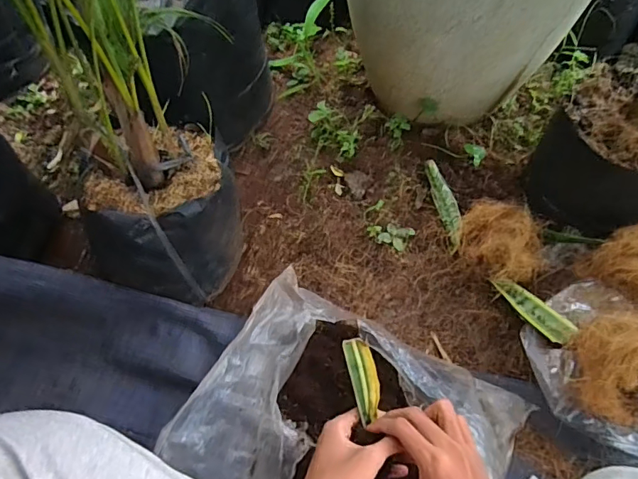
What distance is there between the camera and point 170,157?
534mm

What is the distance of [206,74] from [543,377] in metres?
0.607

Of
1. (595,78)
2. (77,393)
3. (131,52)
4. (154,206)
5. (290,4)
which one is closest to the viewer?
(131,52)

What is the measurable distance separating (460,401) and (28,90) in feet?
3.183

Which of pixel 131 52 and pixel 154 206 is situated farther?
pixel 154 206

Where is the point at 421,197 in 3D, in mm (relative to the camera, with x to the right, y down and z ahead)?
(166, -67, 750)

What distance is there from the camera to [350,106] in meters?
0.876

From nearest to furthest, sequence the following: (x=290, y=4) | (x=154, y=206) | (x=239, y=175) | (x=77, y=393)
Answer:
1. (x=154, y=206)
2. (x=77, y=393)
3. (x=239, y=175)
4. (x=290, y=4)

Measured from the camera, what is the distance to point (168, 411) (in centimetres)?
56.5

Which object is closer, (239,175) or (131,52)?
(131,52)

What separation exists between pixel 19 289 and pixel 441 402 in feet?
1.661

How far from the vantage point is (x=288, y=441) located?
548 millimetres

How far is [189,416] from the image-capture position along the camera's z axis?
529mm

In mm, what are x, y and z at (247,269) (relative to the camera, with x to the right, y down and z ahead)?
(-105, 44, 682)

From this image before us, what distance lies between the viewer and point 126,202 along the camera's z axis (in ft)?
1.685

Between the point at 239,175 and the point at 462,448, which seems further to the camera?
the point at 239,175

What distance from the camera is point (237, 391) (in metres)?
0.556

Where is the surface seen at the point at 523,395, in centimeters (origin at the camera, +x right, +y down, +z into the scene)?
(27.1, 20.7, 61.6)

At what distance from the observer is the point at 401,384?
57.0cm

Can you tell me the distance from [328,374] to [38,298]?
0.372m

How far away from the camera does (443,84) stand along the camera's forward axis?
2.324 feet

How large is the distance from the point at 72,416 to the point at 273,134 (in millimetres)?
556

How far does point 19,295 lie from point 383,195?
0.520 m
